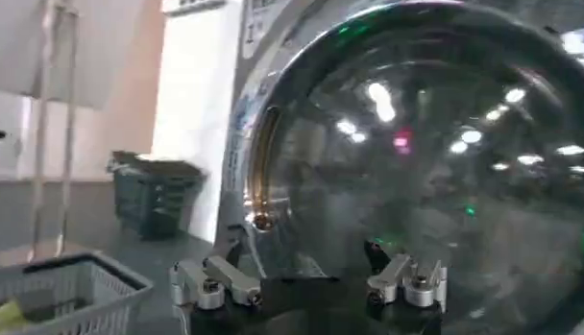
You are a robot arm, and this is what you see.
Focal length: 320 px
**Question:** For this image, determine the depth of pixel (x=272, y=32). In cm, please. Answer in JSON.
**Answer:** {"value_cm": 55.1}

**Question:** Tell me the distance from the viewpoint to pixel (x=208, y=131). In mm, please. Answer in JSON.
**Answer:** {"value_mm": 1998}

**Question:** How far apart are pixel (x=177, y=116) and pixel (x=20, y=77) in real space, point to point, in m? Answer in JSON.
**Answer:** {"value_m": 1.119}

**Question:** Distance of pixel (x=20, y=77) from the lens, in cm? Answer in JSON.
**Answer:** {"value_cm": 107.3}

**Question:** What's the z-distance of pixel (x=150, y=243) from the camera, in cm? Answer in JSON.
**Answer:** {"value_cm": 175.4}

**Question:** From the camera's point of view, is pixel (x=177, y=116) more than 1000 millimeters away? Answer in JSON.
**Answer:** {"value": true}

